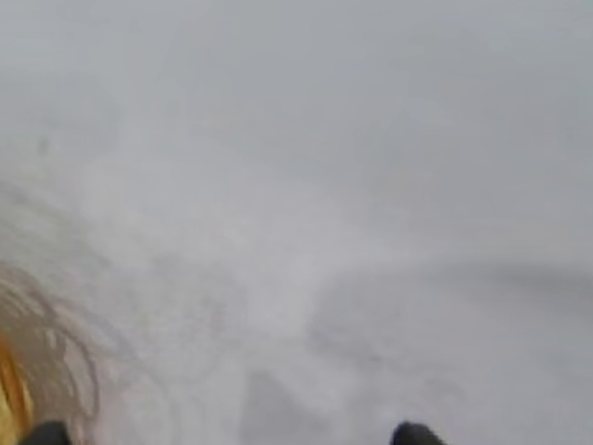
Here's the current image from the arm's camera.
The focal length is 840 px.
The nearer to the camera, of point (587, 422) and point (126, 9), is point (587, 422).
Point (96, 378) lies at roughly twenty-four centimetres from the camera.
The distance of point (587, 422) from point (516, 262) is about four centimetres.
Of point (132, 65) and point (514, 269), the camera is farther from point (132, 65).
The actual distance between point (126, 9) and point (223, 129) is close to five centimetres.
